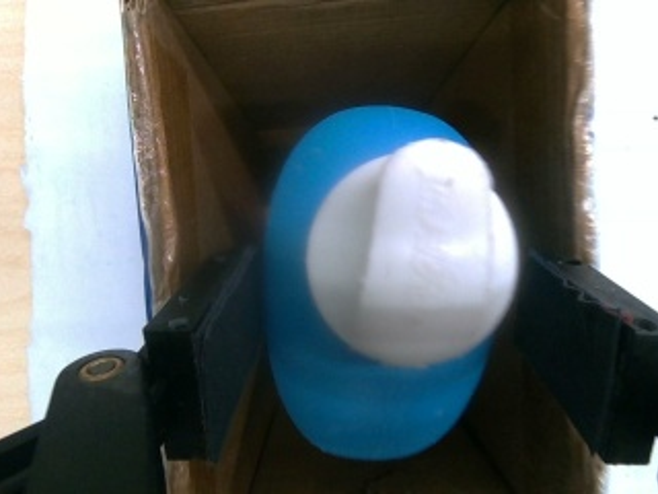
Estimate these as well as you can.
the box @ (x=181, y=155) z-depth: 4.3 inches
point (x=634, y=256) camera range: 10.3 inches
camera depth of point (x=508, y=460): 5.4 inches
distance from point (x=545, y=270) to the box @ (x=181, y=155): 3.3 inches
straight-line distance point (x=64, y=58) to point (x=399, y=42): 8.6 inches
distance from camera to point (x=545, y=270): 3.2 inches
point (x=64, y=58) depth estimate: 10.4 inches
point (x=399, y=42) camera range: 5.6 inches
